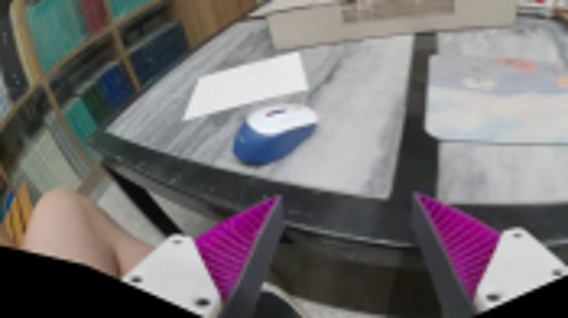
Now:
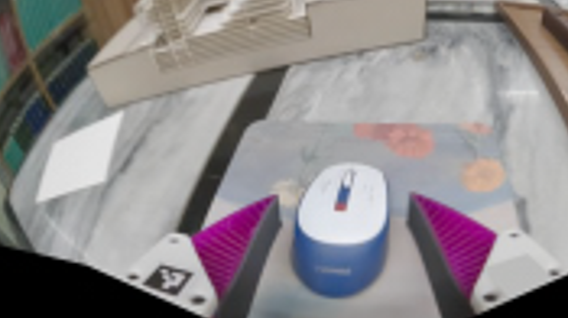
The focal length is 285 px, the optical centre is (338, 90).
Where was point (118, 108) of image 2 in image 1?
[291, 50]
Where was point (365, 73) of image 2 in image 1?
[487, 38]
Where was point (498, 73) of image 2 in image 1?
[561, 45]
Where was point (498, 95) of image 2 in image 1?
[563, 54]
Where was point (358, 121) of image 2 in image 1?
[495, 57]
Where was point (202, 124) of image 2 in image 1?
[392, 56]
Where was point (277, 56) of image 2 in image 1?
[430, 24]
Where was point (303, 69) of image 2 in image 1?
[447, 34]
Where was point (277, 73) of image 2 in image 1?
[429, 35]
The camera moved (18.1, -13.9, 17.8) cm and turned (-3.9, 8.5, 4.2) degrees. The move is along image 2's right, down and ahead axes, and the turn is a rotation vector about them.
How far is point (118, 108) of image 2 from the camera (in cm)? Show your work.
Same point in image 1: (291, 50)
Lens distortion: too large to triangulate
Estimated depth: about 37.2 cm
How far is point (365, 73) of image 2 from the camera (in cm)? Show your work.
Same point in image 1: (487, 38)
Lens distortion: too large to triangulate
Estimated depth: about 37.0 cm
